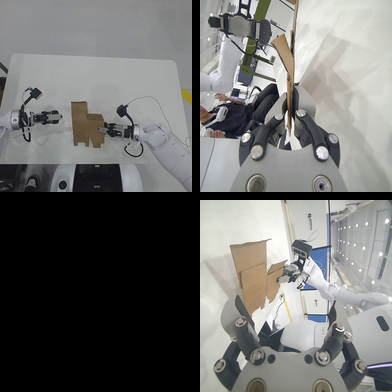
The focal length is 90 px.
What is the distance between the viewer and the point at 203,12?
3353 millimetres

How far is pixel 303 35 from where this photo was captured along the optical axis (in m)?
0.298

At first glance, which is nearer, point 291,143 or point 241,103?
point 291,143

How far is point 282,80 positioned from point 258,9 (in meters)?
0.408

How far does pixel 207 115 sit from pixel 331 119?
108.2 centimetres

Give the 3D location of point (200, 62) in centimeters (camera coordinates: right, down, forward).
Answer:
(-547.2, -192.3, 437.6)

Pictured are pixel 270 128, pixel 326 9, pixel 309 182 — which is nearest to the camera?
pixel 309 182

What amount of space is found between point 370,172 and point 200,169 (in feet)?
1.193

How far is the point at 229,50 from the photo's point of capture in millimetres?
348

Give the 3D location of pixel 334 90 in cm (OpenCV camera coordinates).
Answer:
(6.8, -1.0, 16.2)

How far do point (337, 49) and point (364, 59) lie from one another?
2.37 inches

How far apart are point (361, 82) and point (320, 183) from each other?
13.1 cm

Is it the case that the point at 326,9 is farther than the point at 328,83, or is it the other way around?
the point at 326,9

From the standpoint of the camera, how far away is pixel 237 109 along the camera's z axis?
880mm

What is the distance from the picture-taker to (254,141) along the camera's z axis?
6.4 centimetres

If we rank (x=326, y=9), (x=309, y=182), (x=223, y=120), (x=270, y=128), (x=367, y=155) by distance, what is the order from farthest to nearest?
(x=223, y=120)
(x=326, y=9)
(x=367, y=155)
(x=270, y=128)
(x=309, y=182)

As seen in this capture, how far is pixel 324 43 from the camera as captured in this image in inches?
7.94

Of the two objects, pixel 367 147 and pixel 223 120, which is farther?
pixel 223 120

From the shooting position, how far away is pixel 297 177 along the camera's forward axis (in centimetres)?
4.9

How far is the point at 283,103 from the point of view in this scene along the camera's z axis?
0.105 meters

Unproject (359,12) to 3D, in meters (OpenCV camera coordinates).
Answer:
(0.111, -0.145, 0.137)

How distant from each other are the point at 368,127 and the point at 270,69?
3.249m

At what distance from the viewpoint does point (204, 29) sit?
384.1cm
